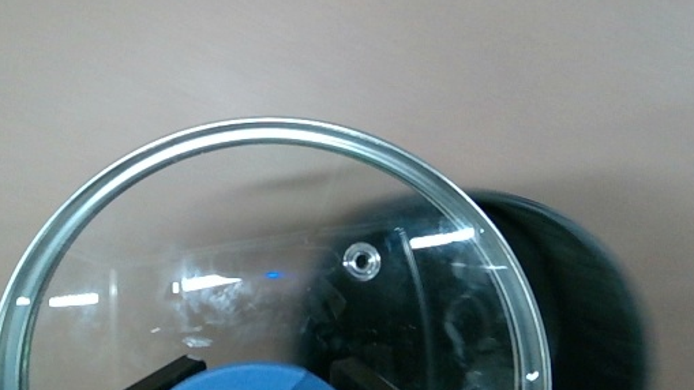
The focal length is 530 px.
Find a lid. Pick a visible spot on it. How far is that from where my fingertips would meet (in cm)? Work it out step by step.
Where the fingertips would meet: at (271, 363), depth ≈ 16.4 cm
Lid: at (352, 273), depth ≈ 22.9 cm
Forward = object depth − fingertip depth = 22.9 − 16.4 = 6.5 cm
Right of the fingertips ≈ 3.1 cm
Down from the fingertips ≈ -1.5 cm
Total distance = √(forward² + right² + down²) = √(6.5² + 3.1² + (-1.5)²) = 7.4 cm
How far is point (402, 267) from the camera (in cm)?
21.0
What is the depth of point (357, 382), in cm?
12.9
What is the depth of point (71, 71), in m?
0.317
